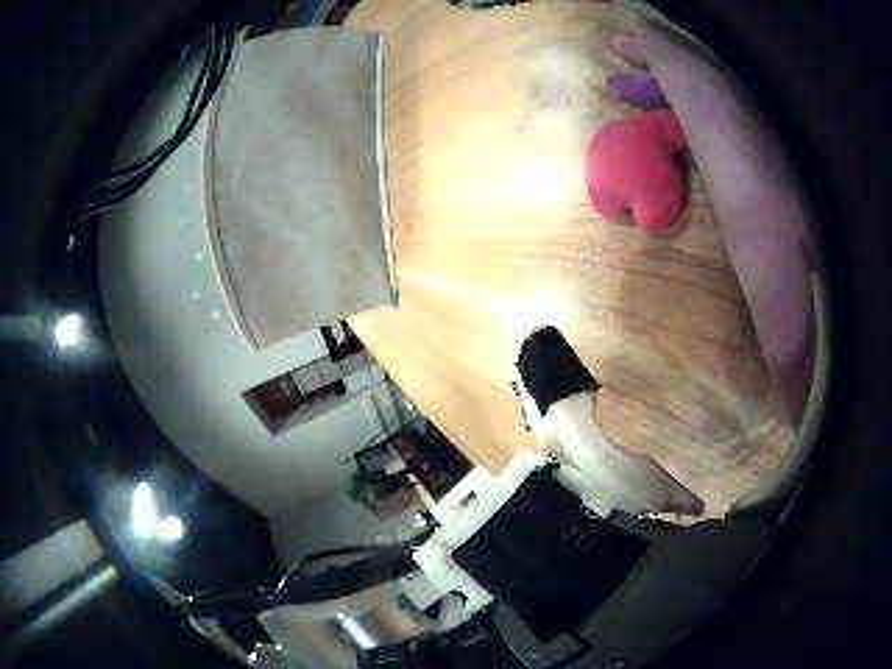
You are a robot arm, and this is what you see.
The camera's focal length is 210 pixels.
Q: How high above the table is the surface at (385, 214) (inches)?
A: Roughly 0.0 inches.
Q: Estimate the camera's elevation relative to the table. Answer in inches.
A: Roughly 3.8 inches.
